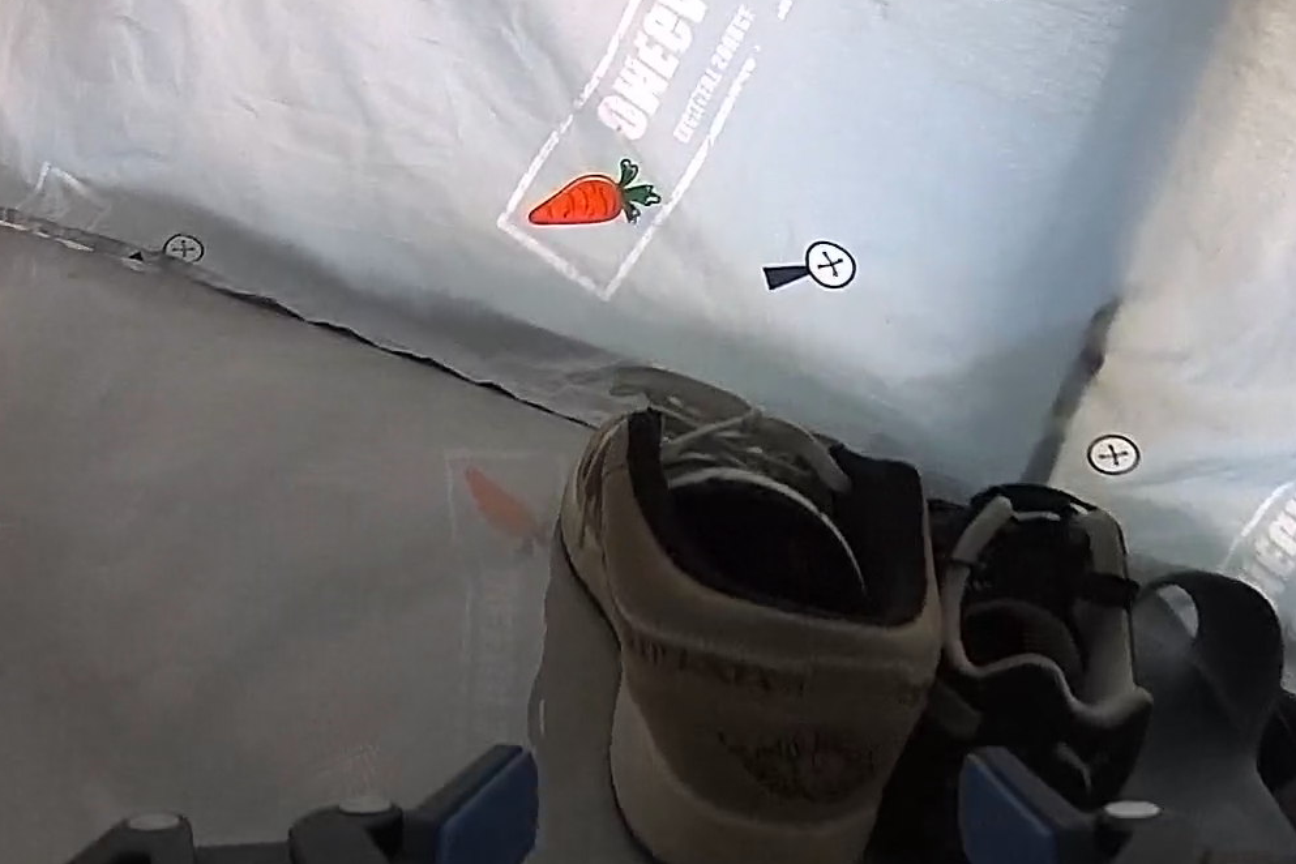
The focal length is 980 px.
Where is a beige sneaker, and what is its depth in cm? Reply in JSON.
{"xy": [753, 563], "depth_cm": 24.4}
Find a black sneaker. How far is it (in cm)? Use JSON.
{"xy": [1036, 593], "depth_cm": 29.6}
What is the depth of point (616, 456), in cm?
26.1
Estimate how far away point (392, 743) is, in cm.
25.5
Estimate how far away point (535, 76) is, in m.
0.494
